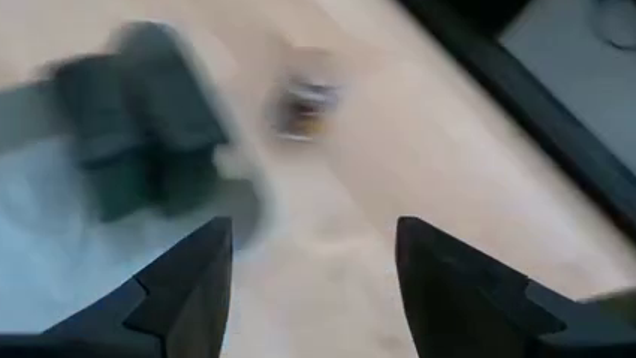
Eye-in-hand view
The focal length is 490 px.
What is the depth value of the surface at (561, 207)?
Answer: 37.7 cm
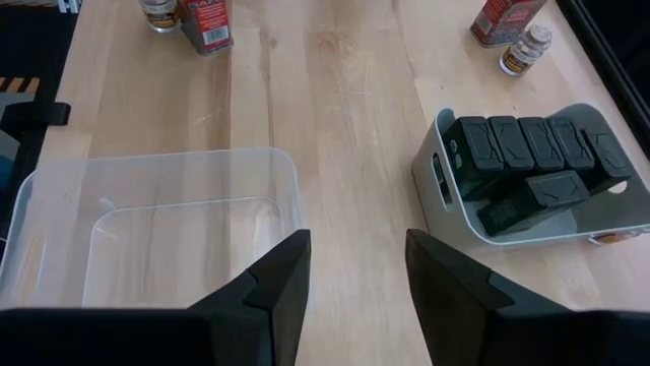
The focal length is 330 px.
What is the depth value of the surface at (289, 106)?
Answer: 39.0 cm
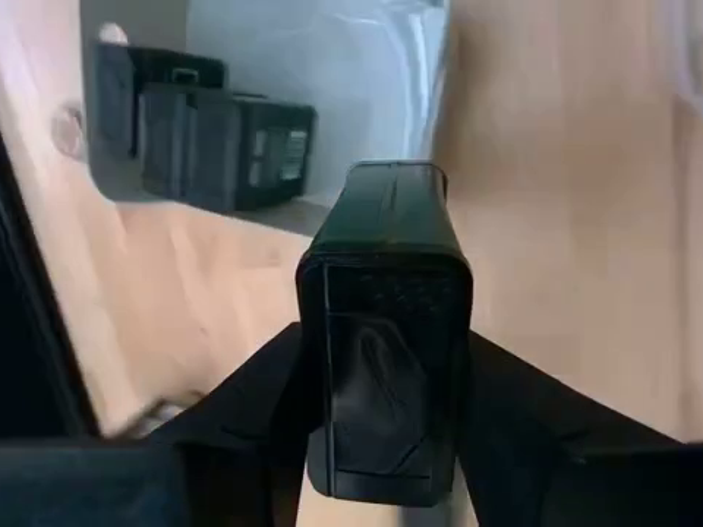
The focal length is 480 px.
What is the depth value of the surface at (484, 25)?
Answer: 25.2 cm
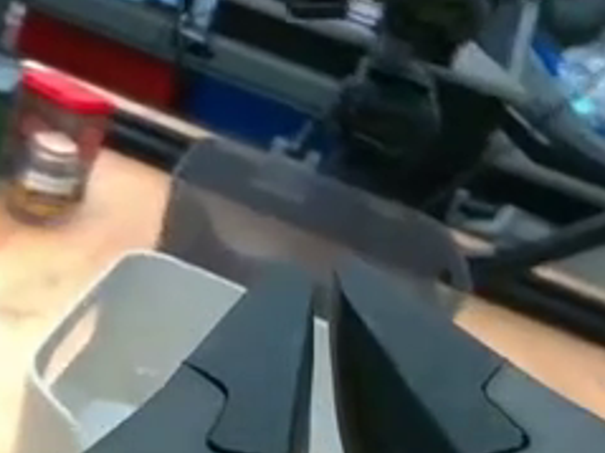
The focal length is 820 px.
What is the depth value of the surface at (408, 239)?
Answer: 61.1 cm
